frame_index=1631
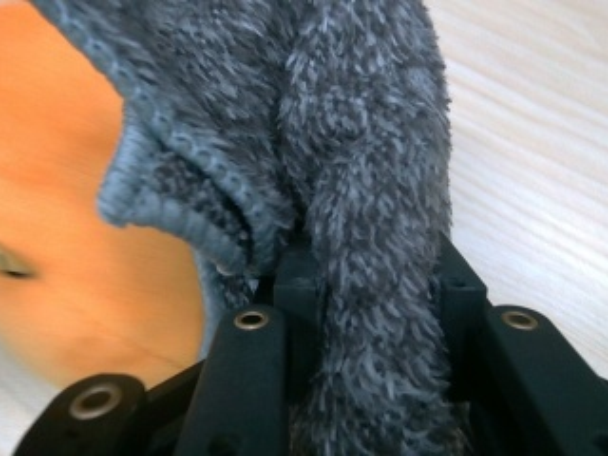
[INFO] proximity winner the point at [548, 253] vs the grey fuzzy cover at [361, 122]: the grey fuzzy cover at [361, 122]
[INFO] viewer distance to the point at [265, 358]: 6.3 cm
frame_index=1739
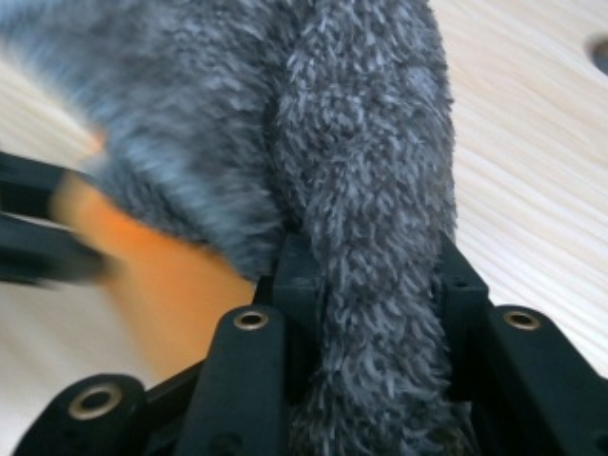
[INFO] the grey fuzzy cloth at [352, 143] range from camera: 8.5 cm
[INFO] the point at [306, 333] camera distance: 7.7 cm
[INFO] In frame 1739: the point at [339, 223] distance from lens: 8.0 cm
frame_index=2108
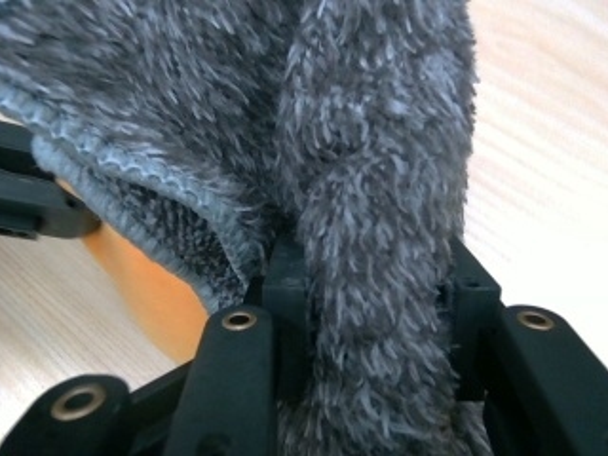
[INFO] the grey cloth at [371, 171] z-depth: 7.7 cm
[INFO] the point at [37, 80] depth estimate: 7.6 cm
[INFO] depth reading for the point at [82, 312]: 19.1 cm
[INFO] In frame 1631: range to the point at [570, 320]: 16.4 cm
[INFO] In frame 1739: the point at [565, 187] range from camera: 23.9 cm
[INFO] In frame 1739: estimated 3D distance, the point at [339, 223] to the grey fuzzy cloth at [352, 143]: 1.8 cm
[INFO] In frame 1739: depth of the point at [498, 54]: 28.6 cm
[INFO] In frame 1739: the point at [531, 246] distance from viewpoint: 22.1 cm
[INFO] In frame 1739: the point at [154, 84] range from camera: 9.5 cm
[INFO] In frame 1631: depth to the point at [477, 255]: 17.6 cm
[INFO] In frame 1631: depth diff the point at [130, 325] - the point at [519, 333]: 10.3 cm
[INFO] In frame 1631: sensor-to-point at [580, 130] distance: 19.6 cm
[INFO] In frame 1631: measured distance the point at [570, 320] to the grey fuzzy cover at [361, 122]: 13.9 cm
